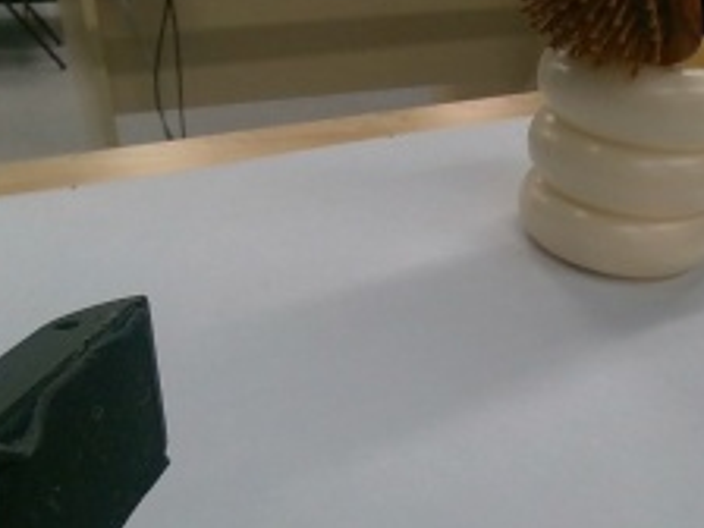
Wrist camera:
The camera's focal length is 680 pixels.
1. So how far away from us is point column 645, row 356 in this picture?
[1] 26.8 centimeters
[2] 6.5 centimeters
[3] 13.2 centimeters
[1]
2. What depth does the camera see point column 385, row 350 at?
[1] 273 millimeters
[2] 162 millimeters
[1]
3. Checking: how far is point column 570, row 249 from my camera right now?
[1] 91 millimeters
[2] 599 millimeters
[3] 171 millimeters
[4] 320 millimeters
[4]
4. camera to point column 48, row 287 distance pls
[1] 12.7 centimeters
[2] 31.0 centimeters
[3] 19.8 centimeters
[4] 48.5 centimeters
[2]
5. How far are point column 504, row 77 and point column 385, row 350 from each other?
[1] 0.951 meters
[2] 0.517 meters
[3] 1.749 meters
[3]
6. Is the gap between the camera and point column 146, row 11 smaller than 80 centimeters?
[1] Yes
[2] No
[2]
